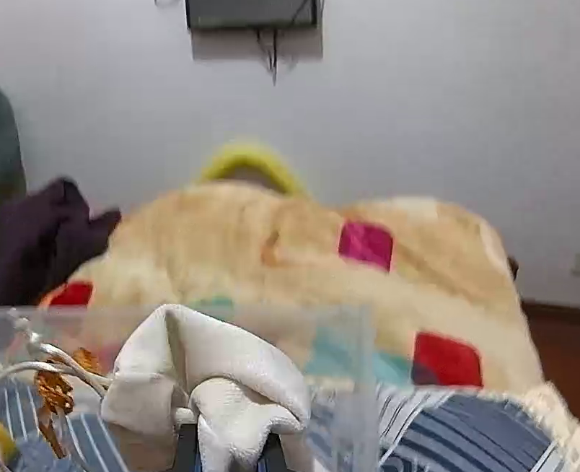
- What is the distance between the camera and the white pouch @ <214, 381>, in mm?
= 107
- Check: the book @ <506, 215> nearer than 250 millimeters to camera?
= not found
